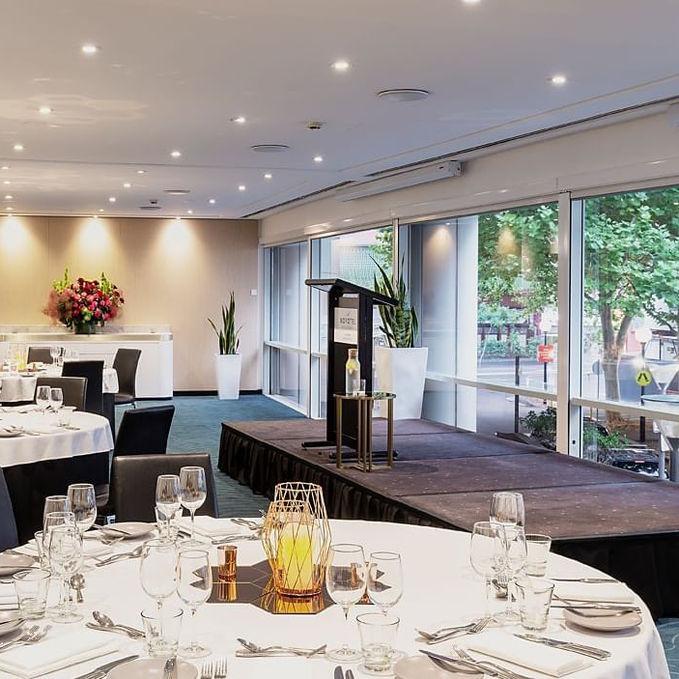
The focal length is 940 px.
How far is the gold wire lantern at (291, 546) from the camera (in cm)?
246.3
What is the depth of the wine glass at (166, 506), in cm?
266.4
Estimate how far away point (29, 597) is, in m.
2.22
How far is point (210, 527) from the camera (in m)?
3.13
